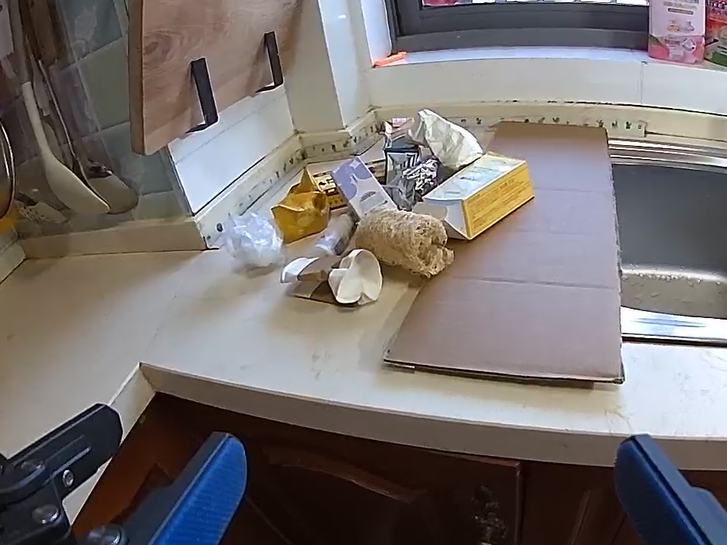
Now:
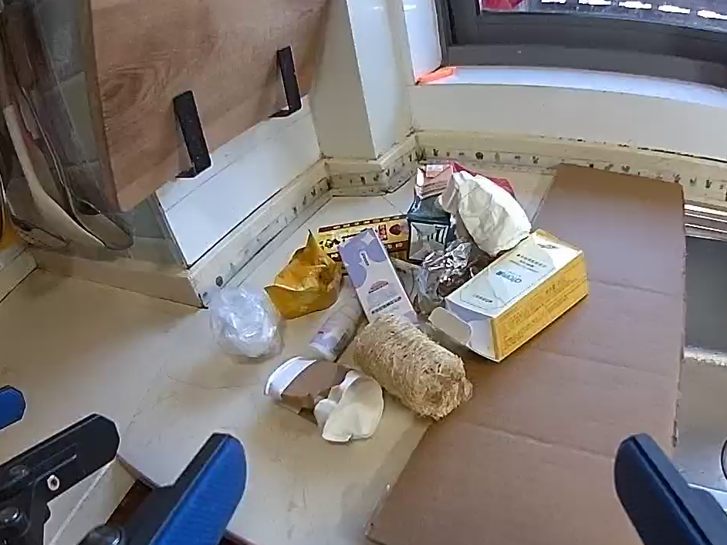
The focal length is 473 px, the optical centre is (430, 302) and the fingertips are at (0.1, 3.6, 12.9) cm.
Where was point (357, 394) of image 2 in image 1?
[361, 269]
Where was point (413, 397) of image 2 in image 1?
[409, 254]
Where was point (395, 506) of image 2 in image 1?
[406, 334]
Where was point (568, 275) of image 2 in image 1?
[517, 178]
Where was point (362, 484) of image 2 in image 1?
[375, 330]
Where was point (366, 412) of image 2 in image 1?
[369, 284]
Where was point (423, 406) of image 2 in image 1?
[417, 264]
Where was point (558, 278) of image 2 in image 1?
[509, 178]
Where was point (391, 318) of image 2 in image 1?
[383, 208]
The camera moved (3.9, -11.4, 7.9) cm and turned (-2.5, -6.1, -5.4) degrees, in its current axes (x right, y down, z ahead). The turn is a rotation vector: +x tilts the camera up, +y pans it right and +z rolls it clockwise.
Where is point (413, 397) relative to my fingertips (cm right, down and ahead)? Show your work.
In image 1: (409, 254)
Lens distortion: small
Without the rotation = (409, 254) rotated by (2.5, 6.1, 5.4) degrees = (465, 234)
Disparity in y = 234 - 397 = -163 px
Pixels from centre = 234 - 302 = -68 px
Depth = (focal length * move down - pixels from centre * move ahead) / disparity = (473 * (-11.4) - (-68) * 7.9) / (-163) = (-5392.2 - (-537.2)) / (-163) = -4855 / (-163) = 29.8 cm
Right of the camera = (x - centre x) * depth / focal length = (413 - 430) * 29.8 / 473 = -1.1 cm
Down from the camera = (y - centre y) * depth / focal length = (397 - 302) * 29.8 / 473 = 6.0 cm
Offset = (right, down, depth) - fingertips = (-1.1, 6.0, 29.8) - (0.1, 3.6, 12.9) = (-1.2, 2.4, 16.9) cm
Would the fingertips close on that exact spot? no
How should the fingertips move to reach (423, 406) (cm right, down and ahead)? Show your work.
In image 1: (417, 264)
Lens distortion: small
Without the rotation = (417, 264) rotated by (2.5, 6.1, 5.4) degrees = (472, 244)
Disparity in y = 244 - 406 = -162 px
Pixels from centre = 244 - 302 = -58 px
Depth = (focal length * move down - pixels from centre * move ahead) / disparity = (473 * (-11.4) - (-58) * 7.9) / (-162) = (-5392.2 - (-458.2)) / (-162) = -4934 / (-162) = 30.5 cm
Right of the camera = (x - centre x) * depth / focal length = (423 - 430) * 30.5 / 473 = -0.5 cm
Down from the camera = (y - centre y) * depth / focal length = (406 - 302) * 30.5 / 473 = 6.7 cm
Offset = (right, down, depth) - fingertips = (-0.5, 6.7, 30.5) - (0.1, 3.6, 12.9) = (-0.6, 3.1, 17.6) cm
Would the fingertips close on that exact spot? no
